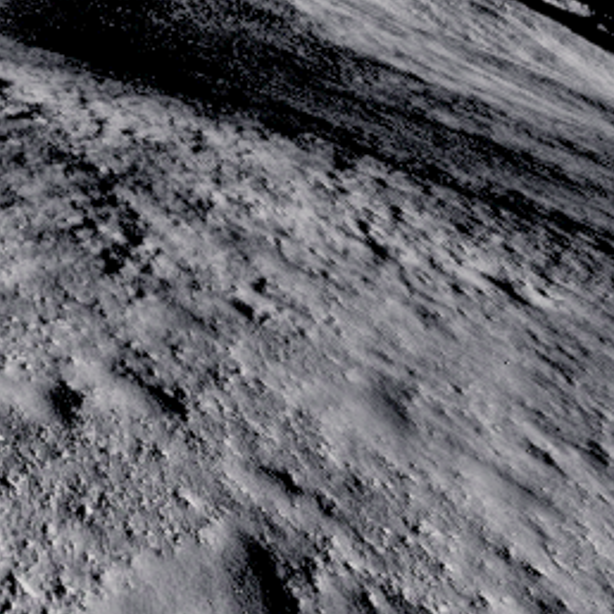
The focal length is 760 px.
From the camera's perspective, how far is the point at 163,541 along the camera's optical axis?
5732 mm

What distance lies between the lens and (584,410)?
12049mm

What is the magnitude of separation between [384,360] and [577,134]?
6829cm

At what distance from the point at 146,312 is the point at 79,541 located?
13.8 ft

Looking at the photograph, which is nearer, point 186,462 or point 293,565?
point 293,565

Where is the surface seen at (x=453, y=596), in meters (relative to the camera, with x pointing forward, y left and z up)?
(6.57, -1.09, -2.13)

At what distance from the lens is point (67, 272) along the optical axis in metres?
9.55

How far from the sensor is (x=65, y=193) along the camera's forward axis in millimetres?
12771

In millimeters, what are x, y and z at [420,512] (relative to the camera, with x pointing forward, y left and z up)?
(7520, -987, -1763)

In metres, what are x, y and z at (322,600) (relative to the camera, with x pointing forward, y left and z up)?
(5.87, -0.08, -1.97)

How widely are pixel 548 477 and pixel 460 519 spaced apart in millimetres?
2135

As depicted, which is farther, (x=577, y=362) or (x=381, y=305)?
(x=577, y=362)

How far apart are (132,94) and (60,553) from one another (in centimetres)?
2953

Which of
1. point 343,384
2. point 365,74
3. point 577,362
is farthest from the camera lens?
point 365,74

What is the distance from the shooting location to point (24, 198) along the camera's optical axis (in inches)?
462

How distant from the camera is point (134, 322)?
8922 millimetres

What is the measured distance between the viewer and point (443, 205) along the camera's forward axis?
25.8 metres

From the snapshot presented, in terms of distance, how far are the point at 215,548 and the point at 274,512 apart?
2.63ft

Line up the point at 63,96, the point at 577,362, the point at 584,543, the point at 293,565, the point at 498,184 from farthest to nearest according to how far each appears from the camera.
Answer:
the point at 498,184 > the point at 63,96 > the point at 577,362 > the point at 584,543 > the point at 293,565

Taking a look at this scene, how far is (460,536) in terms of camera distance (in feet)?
24.4

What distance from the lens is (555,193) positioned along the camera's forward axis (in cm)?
3654

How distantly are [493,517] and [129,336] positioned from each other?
410 cm

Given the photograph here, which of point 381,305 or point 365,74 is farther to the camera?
point 365,74
